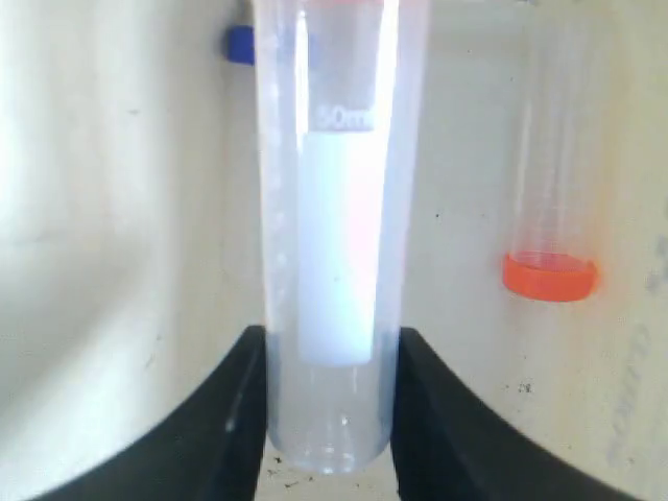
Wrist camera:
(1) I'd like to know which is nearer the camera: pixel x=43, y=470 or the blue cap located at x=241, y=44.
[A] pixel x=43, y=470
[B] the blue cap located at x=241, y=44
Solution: A
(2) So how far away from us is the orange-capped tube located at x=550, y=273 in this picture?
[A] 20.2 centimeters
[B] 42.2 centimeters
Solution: A
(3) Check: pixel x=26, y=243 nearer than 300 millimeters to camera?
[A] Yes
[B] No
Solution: A
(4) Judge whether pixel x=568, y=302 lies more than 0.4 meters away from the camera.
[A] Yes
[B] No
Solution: B
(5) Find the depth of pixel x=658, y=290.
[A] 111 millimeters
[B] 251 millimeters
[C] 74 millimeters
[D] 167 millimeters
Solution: D
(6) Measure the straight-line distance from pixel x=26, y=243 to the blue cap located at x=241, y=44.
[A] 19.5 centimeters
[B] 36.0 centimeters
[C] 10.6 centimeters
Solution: C
